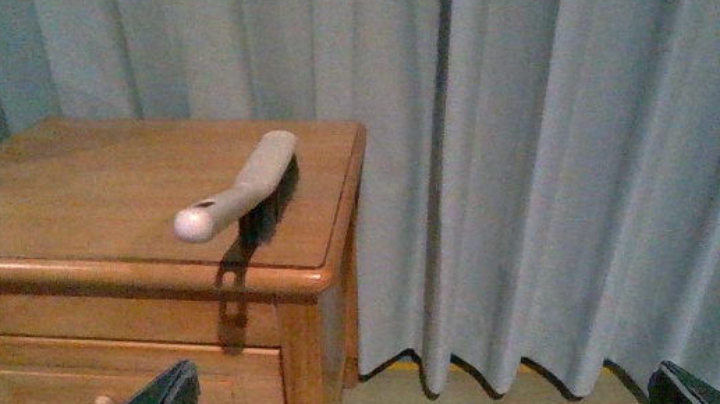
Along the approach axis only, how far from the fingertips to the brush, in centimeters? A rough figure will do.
34
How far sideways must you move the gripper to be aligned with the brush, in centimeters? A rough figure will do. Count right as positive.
-10
